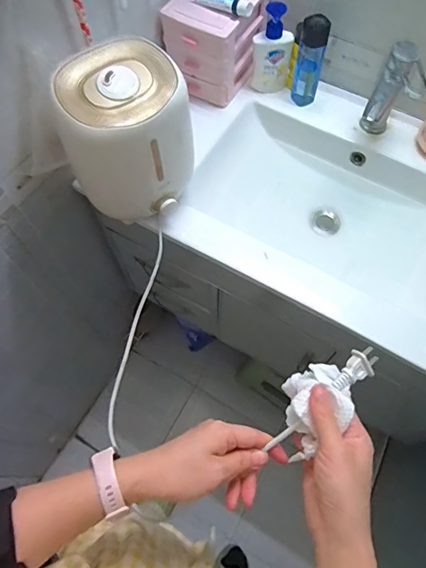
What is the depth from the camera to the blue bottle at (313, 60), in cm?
77.3
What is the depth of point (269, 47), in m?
0.762
